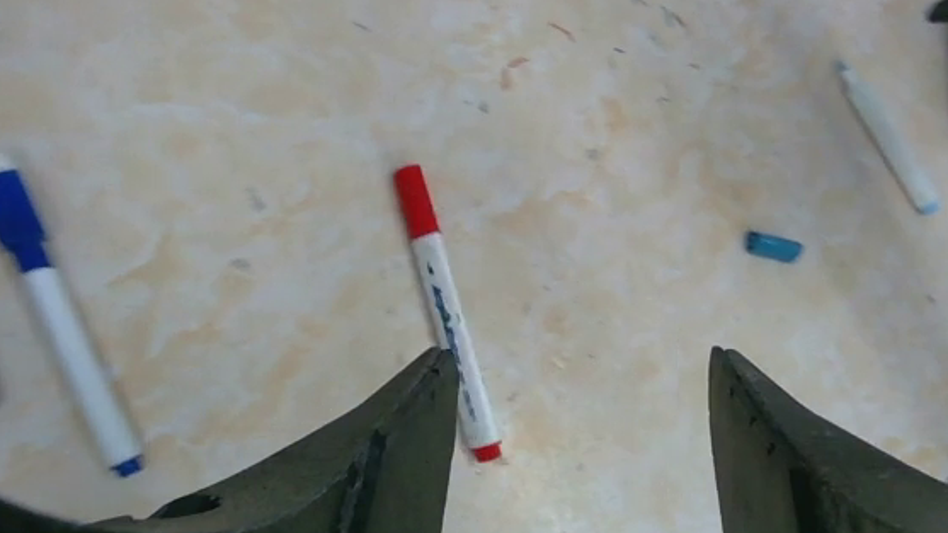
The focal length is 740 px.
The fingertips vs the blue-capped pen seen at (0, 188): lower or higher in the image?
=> The fingertips are lower in the image.
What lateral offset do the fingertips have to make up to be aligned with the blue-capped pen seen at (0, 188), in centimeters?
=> Roughly 18 cm left.
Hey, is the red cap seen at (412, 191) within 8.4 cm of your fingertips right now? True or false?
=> False.
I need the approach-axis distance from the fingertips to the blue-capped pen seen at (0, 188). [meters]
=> Around 0.09 m to go.
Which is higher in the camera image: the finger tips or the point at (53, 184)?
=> The point at (53, 184) is higher in the camera image.
